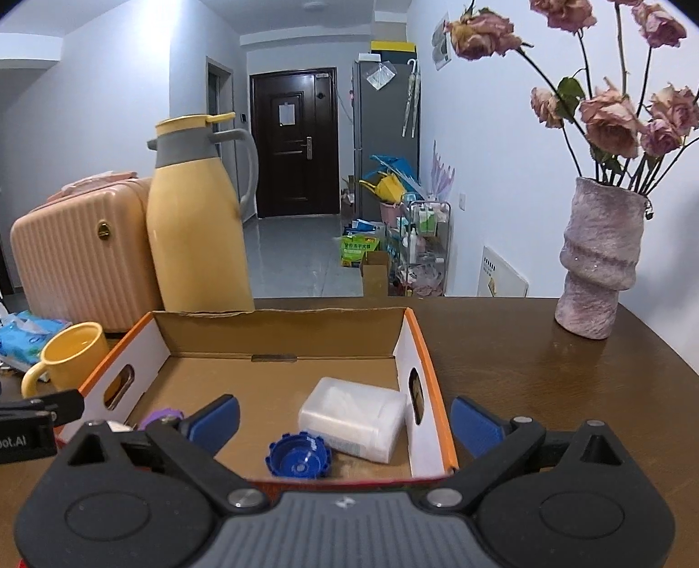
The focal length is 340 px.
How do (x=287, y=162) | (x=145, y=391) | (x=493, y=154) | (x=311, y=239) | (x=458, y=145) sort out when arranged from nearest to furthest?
(x=145, y=391)
(x=493, y=154)
(x=458, y=145)
(x=311, y=239)
(x=287, y=162)

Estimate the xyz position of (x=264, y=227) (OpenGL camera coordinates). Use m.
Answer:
(-1.123, 0.765, -4.353)

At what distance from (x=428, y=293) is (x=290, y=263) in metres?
1.43

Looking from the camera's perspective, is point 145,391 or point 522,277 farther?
point 522,277

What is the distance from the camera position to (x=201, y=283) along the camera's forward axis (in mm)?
429

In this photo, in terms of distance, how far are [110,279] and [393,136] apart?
2741mm

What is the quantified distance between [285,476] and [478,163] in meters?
1.58

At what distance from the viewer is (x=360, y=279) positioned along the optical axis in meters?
2.73

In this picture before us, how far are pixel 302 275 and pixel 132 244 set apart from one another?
240.2 cm

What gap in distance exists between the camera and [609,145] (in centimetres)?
24.2

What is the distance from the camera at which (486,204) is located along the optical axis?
1417 millimetres

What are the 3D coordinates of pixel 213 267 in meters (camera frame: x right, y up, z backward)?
(-0.183, 0.025, -0.431)

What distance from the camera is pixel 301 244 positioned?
3597 millimetres

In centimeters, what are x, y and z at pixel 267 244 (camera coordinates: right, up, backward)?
(-90.0, 44.6, -366.3)

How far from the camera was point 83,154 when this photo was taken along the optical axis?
86.48 inches

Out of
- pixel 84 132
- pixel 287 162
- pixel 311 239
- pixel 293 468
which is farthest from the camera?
pixel 287 162

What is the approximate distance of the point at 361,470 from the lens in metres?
0.26

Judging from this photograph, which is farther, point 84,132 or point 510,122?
point 84,132

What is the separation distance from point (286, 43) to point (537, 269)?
4.48 m

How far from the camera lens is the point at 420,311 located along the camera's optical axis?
52.6 centimetres

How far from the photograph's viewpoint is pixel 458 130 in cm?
172.2

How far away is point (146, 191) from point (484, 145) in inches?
55.20

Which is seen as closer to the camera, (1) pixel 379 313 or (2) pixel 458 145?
(1) pixel 379 313
